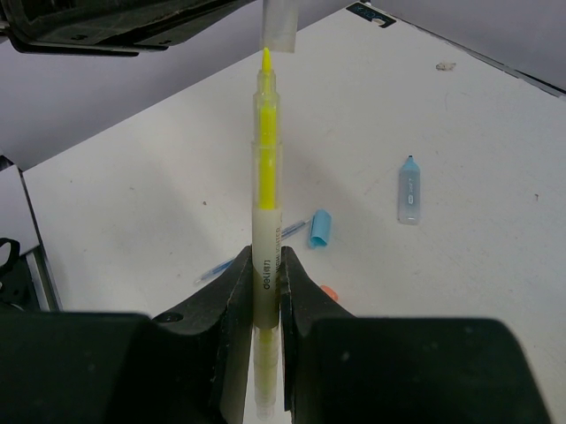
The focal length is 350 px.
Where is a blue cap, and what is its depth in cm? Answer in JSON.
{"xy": [319, 238], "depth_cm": 39.5}
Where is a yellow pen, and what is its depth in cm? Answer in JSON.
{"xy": [266, 208], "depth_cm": 11.0}
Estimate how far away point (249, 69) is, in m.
0.617
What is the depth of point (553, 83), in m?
0.530
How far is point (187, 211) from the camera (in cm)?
46.0
